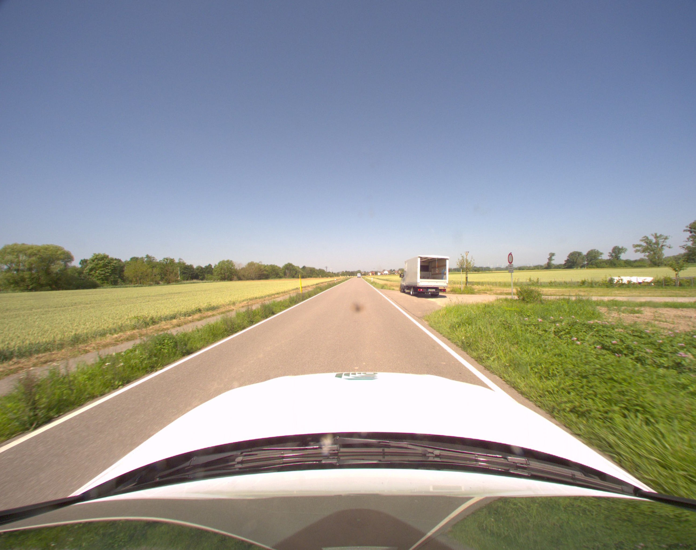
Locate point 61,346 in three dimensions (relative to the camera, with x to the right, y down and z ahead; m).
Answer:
(-9.13, 2.24, 8.18)

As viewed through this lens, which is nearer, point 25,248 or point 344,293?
point 344,293

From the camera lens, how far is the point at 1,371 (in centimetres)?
572

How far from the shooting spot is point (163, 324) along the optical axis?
11074 millimetres

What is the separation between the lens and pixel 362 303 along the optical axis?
1373cm

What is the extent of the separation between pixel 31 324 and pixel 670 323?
82.0 ft

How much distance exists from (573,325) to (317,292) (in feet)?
65.8

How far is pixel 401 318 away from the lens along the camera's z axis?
29.0ft

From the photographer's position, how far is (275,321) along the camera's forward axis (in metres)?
9.35

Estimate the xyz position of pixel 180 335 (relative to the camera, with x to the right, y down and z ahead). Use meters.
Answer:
(-3.92, 1.38, 5.91)

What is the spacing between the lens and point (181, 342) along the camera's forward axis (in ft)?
18.8

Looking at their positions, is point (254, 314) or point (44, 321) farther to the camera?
point (44, 321)

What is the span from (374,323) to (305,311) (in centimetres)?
436

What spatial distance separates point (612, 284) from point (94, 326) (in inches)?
1627

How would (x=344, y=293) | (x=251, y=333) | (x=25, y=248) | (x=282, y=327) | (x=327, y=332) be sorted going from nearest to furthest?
1. (x=327, y=332)
2. (x=251, y=333)
3. (x=282, y=327)
4. (x=344, y=293)
5. (x=25, y=248)

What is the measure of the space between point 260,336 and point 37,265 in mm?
111370

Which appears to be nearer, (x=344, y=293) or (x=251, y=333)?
(x=251, y=333)

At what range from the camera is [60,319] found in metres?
13.4

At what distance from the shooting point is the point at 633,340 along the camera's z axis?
15.5ft

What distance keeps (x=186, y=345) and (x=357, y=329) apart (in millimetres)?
4078

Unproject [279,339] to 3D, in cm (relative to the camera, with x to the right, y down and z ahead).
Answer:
(-183, 162, 646)

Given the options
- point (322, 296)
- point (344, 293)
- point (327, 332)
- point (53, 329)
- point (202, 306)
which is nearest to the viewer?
point (327, 332)

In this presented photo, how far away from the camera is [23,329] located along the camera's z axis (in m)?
10.2
